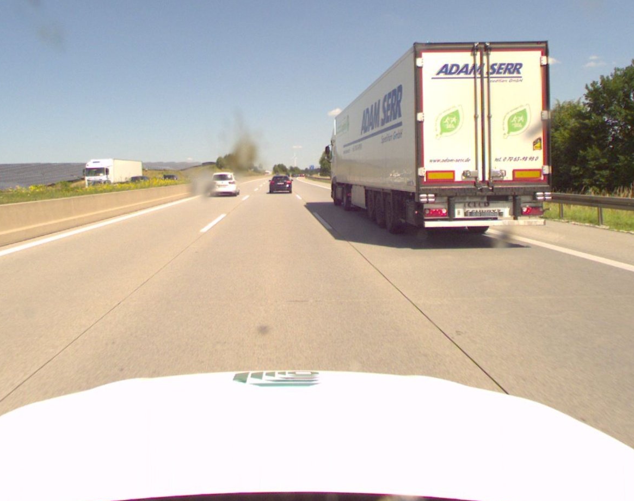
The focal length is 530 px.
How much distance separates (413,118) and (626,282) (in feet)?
15.1

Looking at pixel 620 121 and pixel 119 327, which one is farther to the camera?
pixel 620 121

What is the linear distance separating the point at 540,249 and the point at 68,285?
27.6 ft

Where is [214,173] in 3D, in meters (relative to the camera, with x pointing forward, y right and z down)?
(33.34, -6.78, -4.91)

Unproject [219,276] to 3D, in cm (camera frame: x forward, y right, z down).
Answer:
(794, -149, 36)

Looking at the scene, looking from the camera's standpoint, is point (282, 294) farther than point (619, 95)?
No

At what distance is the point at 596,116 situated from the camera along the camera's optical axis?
4618 centimetres

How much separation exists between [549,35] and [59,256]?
32.1 ft

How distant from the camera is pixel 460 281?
25.2 ft

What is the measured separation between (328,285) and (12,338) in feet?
12.8

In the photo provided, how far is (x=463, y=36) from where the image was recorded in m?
9.16

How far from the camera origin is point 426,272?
825cm

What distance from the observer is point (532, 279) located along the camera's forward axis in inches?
307

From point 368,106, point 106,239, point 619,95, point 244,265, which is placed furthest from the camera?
point 619,95

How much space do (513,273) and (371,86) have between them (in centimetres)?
799

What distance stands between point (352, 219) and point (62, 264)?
10.2 metres

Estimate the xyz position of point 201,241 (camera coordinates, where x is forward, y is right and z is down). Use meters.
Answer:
(11.92, -2.69, -0.22)

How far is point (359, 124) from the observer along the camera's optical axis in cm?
1661

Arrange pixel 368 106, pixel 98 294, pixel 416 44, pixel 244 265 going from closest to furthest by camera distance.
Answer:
pixel 98 294, pixel 244 265, pixel 416 44, pixel 368 106

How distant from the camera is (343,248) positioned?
10.9 metres

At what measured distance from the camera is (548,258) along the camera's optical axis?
9.55 metres

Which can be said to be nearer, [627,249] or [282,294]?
[282,294]

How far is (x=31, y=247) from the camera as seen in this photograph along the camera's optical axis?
11132 mm
